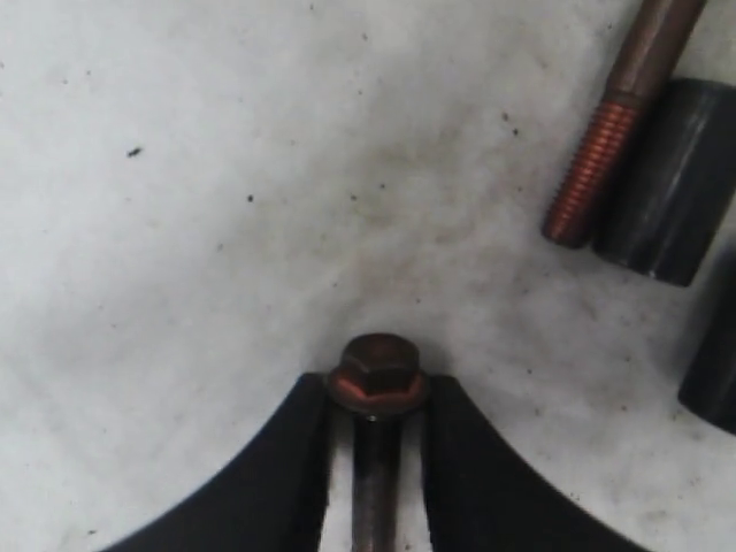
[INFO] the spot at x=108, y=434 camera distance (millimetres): 127
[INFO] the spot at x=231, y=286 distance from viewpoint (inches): 4.6
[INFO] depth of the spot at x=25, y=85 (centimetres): 11.1
